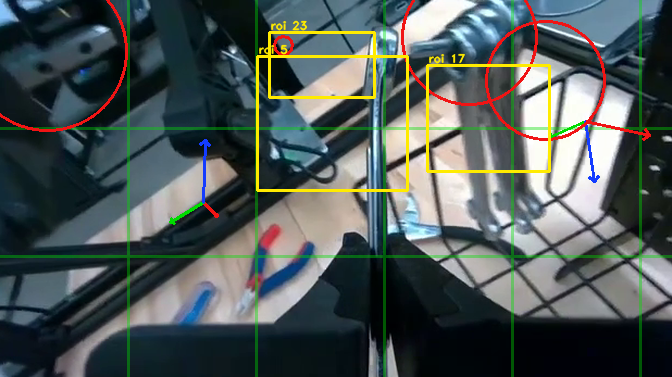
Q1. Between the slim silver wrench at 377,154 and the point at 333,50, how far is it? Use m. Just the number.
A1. 2.302

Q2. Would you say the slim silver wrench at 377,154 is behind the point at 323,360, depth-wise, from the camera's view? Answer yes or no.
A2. yes

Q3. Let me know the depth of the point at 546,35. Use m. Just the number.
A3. 0.416

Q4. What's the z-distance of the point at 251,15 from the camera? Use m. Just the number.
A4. 0.663

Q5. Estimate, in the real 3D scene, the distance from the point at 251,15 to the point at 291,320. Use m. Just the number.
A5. 0.717

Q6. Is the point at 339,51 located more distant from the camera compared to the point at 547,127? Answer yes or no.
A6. yes

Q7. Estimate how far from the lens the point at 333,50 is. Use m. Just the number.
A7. 2.232

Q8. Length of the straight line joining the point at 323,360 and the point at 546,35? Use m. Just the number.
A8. 0.500

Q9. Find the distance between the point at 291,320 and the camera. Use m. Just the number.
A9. 0.056

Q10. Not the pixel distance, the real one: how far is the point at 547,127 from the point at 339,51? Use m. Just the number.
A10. 2.000

